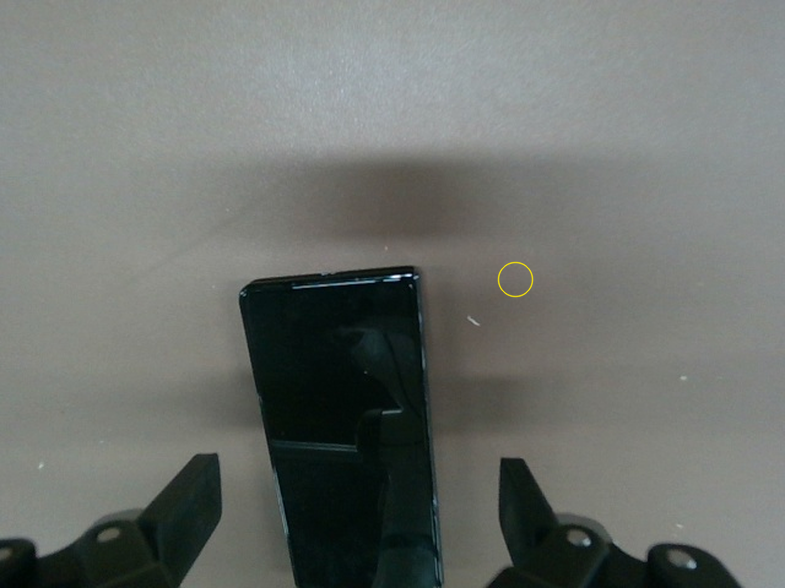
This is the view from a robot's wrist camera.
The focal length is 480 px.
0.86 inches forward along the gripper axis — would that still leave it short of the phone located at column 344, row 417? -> yes
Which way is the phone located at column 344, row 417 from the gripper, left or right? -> left
